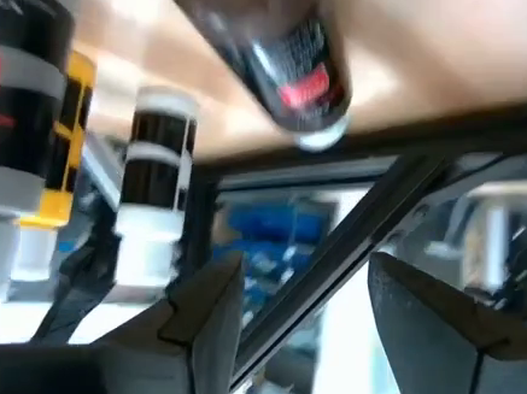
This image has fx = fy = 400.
- Were the yellow-banded bottle seen at (39, 227) dragged directly away from the gripper, would it drift left or right in this view?
- Left
- Would shoving the yellow-banded bottle seen at (39, 227) leftward bring it closer to the middle of the picture?
- No
- If a scanner read this picture from top to bottom, which of the yellow-banded bottle seen at (39, 227) or the brown bottle seen at (262, 21) would get scanned first?
- The brown bottle
- If the screen darkens row by row starting at the top, which of the brown bottle seen at (262, 21) or the yellow-banded bottle seen at (39, 227) goes dark first?
- The brown bottle
- If a second camera were placed far out along the first camera's view direction, facing back at it, which object would it see as closer, the brown bottle seen at (262, 21) or the yellow-banded bottle seen at (39, 227)?
- The yellow-banded bottle
